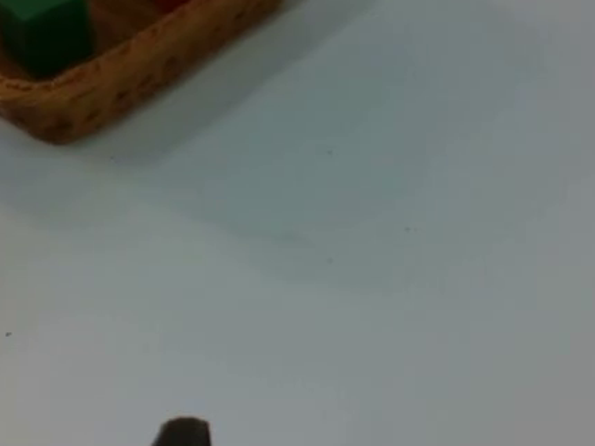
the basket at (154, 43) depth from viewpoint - 546 mm
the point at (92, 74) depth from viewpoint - 520 mm
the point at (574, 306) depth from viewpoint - 482 mm
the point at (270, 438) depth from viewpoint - 426 mm
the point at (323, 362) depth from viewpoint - 456 mm
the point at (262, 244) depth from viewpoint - 512 mm
